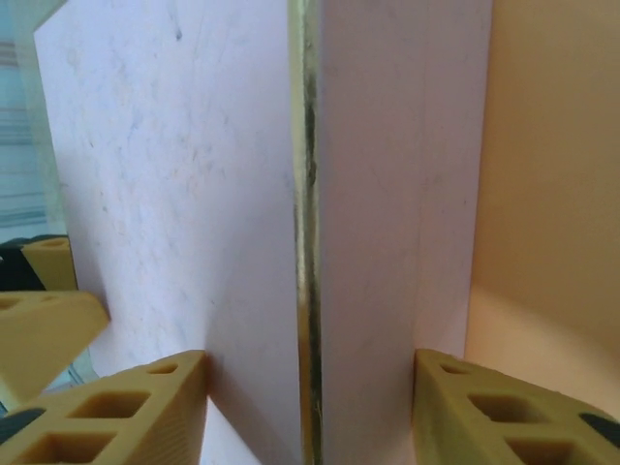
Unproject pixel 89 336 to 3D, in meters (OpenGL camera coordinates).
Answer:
(-0.080, -0.039, -0.138)

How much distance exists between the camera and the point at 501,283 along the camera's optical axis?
0.351 feet

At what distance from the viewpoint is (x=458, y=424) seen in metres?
0.06

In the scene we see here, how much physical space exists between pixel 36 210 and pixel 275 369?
0.63 meters

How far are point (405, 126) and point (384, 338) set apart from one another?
42mm

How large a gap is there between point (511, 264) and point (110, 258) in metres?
0.13

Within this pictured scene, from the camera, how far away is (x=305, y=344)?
67mm

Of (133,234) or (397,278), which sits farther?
(133,234)

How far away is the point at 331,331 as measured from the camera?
0.219 ft

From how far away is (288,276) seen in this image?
0.07m

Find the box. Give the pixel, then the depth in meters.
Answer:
(184, 184), 0.085 meters

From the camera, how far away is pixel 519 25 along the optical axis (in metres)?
0.09

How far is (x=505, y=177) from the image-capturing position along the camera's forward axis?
10.1cm

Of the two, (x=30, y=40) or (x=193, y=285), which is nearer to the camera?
(x=193, y=285)

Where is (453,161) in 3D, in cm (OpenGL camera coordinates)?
(3.4, 1.6, -9.0)

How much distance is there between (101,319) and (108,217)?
43mm

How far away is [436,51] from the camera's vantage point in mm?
77

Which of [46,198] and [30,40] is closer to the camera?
[30,40]
